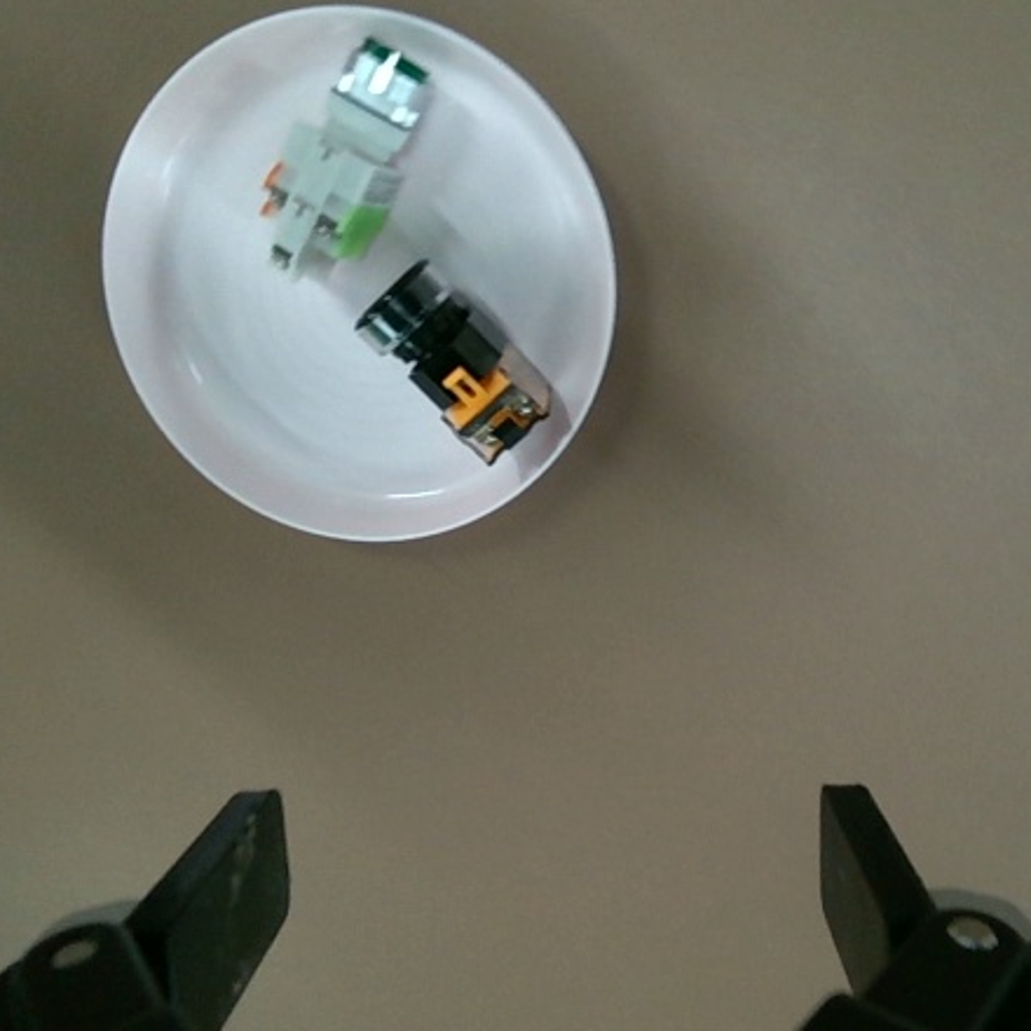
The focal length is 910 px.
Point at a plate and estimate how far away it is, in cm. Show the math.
Location: (270, 411)
Edges: (359, 8), (359, 540)
Size in pixels = 540 − 8 = 532 px
True size ≈ 18.4 cm
Distance from the camera = focal length × true size / size in pixels = 910 × 18.4 / 532 = 31.5 cm
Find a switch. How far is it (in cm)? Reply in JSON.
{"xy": [455, 364], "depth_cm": 30.1}
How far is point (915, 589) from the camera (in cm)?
34.5
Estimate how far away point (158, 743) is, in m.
0.39
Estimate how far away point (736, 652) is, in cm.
35.8
